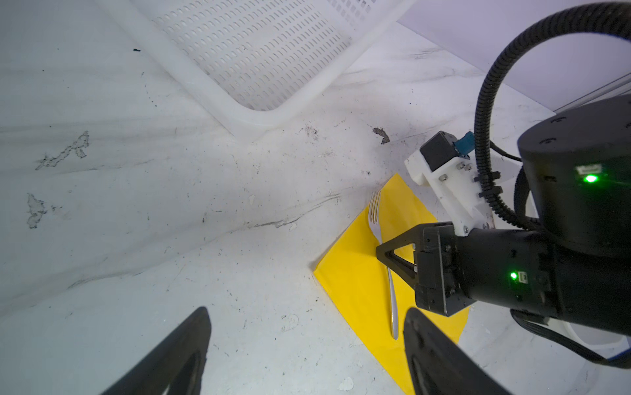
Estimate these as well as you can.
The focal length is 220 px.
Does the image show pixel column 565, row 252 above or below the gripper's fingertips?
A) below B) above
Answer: B
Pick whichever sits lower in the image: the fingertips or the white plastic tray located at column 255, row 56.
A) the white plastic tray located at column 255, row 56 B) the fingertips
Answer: B
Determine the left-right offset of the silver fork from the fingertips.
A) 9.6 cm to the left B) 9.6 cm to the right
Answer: B
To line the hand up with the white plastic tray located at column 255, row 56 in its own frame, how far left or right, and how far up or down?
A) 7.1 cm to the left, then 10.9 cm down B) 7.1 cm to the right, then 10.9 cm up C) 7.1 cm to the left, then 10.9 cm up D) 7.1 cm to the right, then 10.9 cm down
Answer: C
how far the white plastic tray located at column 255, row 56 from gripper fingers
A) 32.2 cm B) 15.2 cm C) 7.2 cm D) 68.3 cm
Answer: A
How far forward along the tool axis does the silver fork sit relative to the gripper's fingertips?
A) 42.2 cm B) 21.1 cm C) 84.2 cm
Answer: B
